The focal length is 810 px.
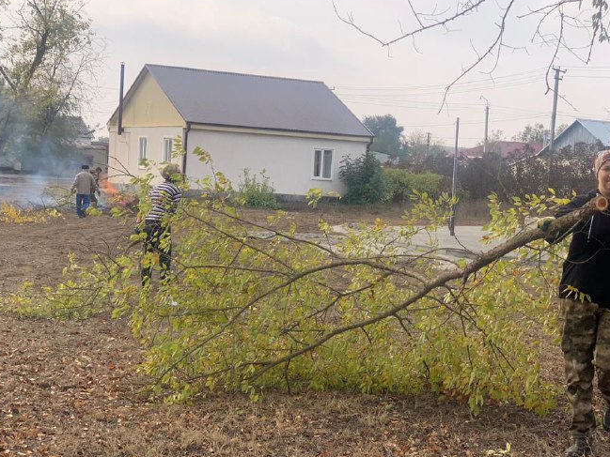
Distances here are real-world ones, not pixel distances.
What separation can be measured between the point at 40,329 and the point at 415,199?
427 centimetres

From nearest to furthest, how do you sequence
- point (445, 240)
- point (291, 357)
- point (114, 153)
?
point (291, 357), point (445, 240), point (114, 153)

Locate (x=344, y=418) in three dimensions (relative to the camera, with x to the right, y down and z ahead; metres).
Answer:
(0.26, 1.25, 5.30)

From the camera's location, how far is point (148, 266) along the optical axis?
5642 millimetres

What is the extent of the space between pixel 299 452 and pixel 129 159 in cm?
3252

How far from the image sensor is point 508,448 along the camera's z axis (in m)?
4.57

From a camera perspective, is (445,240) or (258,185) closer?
(445,240)

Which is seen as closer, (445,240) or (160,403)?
(160,403)

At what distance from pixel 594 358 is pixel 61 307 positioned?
17.8 ft

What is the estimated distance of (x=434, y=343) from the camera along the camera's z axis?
540 centimetres

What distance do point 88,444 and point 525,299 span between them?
2.86 meters

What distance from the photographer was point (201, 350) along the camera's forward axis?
5551 millimetres

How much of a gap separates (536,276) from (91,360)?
12.5 feet

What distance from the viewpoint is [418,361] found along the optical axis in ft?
18.1

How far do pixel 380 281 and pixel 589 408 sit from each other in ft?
5.28

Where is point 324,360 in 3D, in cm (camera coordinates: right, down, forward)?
(14, 95, 578)

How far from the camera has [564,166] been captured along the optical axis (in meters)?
26.0

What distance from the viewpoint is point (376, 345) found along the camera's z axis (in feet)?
18.5

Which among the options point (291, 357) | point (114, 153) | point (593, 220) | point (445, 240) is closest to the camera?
point (593, 220)

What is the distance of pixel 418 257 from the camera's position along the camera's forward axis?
18.0ft

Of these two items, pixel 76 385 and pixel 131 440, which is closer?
pixel 131 440

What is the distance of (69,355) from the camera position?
279 inches

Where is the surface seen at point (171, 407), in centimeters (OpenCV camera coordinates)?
(-91, 123, 557)
